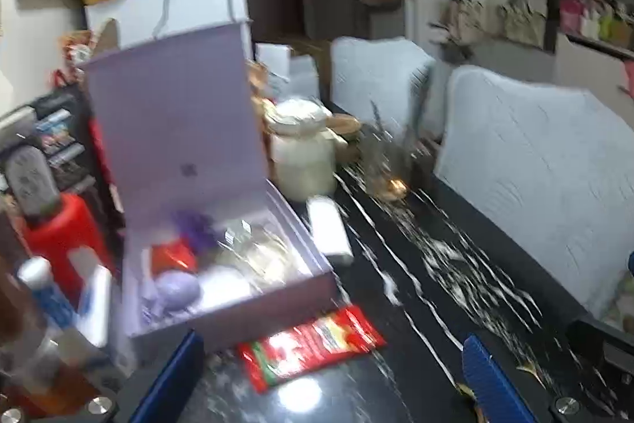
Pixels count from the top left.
<question>What's the camera's distance to the red snack packet at (343, 333) in inches? Answer in a sentence.</question>
<answer>It's about 13.6 in away.</answer>
<question>how far away is the lilac box from the camera in this shot
Answer in inches. Answer in a sentence.</question>
<answer>It's roughly 16.0 in from the lens.</answer>
<question>Quick one: is the white jar under 1.8 in wide? (Y/N)</question>
<answer>N</answer>
